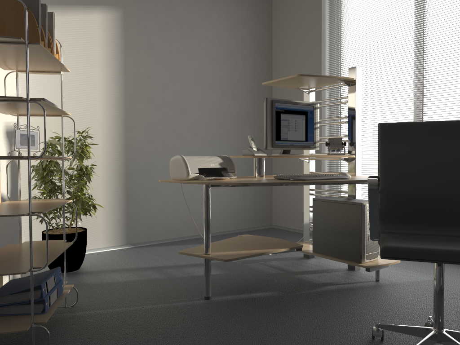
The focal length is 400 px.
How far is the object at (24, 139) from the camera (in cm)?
200.6
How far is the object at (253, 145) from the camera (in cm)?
285.1
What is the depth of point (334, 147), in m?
3.034
